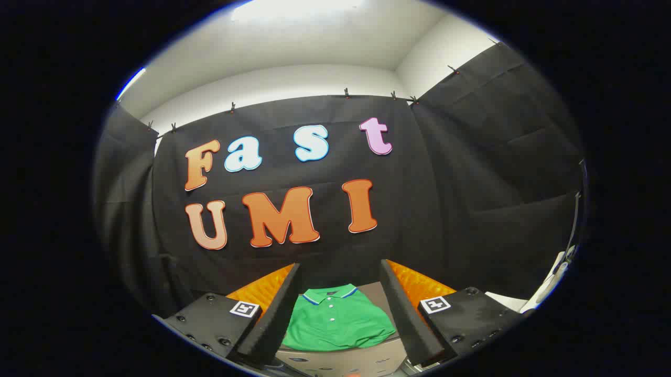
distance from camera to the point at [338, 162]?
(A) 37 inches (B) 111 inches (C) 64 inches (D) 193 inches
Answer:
A
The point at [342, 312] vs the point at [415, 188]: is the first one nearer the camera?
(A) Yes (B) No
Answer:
A
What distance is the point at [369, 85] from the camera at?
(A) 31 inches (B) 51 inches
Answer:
B
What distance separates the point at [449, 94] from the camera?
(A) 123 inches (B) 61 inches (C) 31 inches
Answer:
C
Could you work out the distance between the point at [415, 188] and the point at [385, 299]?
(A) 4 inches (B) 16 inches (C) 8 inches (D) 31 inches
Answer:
D
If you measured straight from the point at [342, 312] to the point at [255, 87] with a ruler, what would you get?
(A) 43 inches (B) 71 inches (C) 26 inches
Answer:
B
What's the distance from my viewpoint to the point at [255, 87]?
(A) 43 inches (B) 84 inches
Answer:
A
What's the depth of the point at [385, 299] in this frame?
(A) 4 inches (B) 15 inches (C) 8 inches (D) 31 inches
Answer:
B
